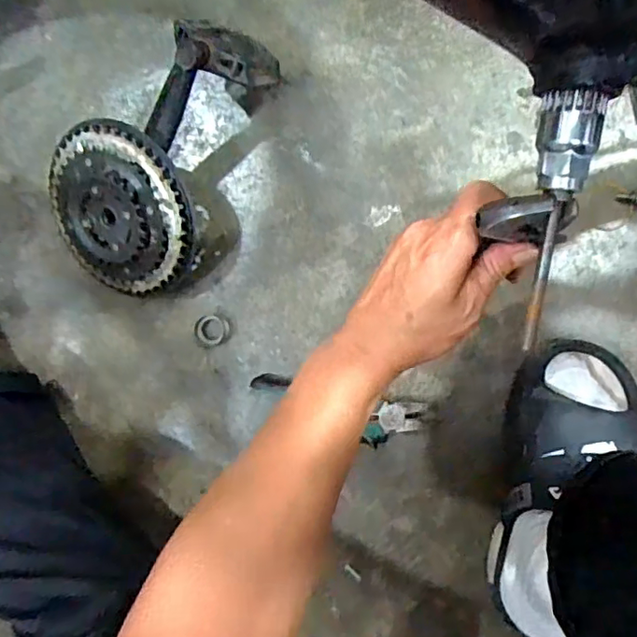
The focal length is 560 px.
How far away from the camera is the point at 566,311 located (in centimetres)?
54.9

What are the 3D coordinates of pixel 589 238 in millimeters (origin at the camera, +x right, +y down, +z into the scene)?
(267, -78, 551)

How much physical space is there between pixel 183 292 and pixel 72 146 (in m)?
0.178

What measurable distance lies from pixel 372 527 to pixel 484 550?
0.115m

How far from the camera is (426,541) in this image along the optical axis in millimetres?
576

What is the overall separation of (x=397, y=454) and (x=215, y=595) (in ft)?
1.062

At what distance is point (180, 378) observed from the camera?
622mm

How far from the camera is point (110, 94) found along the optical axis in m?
0.620

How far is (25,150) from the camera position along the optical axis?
63.5cm

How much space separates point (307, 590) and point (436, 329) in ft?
0.544

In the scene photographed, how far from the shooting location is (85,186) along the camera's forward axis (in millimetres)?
549

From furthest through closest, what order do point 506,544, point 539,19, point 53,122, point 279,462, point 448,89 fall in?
1. point 53,122
2. point 448,89
3. point 506,544
4. point 279,462
5. point 539,19

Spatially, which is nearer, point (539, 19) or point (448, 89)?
point (539, 19)

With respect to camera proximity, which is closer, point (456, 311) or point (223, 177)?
point (456, 311)

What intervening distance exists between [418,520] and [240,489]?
32.7 centimetres

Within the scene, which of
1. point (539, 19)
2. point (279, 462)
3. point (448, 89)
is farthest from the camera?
point (448, 89)

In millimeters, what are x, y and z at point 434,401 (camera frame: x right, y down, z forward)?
(119, 85, 574)

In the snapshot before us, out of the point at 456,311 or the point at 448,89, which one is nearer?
the point at 456,311

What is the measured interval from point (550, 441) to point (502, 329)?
0.121 m

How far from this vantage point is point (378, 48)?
1.902 feet

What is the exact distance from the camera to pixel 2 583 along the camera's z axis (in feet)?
1.497

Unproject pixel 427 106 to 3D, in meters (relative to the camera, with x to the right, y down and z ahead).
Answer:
(0.111, -0.217, 0.574)

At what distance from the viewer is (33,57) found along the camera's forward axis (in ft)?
2.090
